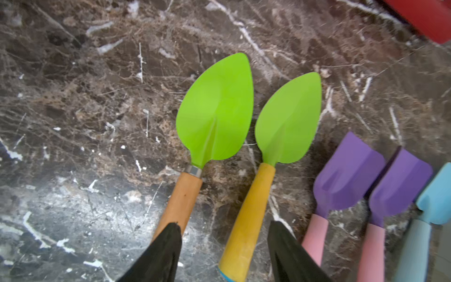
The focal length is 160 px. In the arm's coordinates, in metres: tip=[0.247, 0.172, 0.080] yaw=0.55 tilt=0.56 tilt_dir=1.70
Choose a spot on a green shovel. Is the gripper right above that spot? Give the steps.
Green shovel: at (215, 111)
Spot straight below the gripper: (208, 194)
Offset right in the picture: about 0.004 m
Offset up in the picture: about 0.081 m
Picture right, in the arm's axes = (cos(yaw), sin(yaw)) = (cos(0.55), sin(0.55)) = (0.853, 0.523)
Picture up, in the arm's axes = (-sin(yaw), cos(yaw)) = (-0.523, 0.853)
Move = offset right * picture right + offset up * picture up = 0.004 * (0.853, 0.523) + 0.081 * (-0.523, 0.853) = (-0.039, 0.071) m
New position = tip + move = (0.247, 0.172) + (-0.039, 0.071) = (0.208, 0.243) m
Distance to move = sqrt((-0.039)^2 + 0.071^2) = 0.081 m
Lined up (within 0.02 m)? 0.081 >= 0.02, so no
